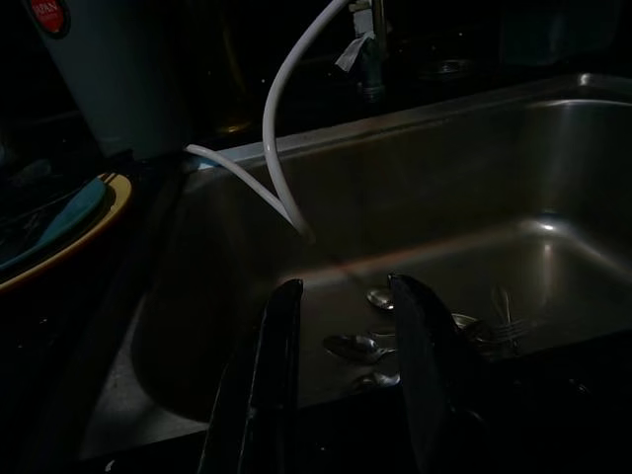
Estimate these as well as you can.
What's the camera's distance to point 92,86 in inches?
16.4 inches.
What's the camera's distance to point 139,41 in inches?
16.2 inches.
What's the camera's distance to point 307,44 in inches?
14.6 inches.
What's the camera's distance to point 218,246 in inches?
18.2 inches.
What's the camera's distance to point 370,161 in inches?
20.1 inches.
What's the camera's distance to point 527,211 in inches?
21.8 inches.
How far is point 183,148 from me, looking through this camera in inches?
19.0 inches.
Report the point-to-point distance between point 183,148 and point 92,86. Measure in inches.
4.4 inches.
